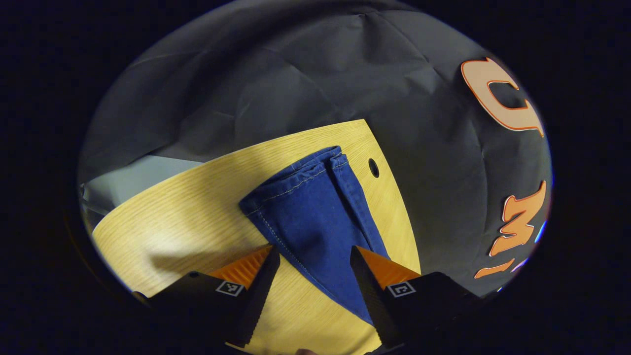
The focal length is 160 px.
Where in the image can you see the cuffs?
(301,173)

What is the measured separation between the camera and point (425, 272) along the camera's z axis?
426mm

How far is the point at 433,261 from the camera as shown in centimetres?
39.3

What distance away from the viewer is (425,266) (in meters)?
0.431
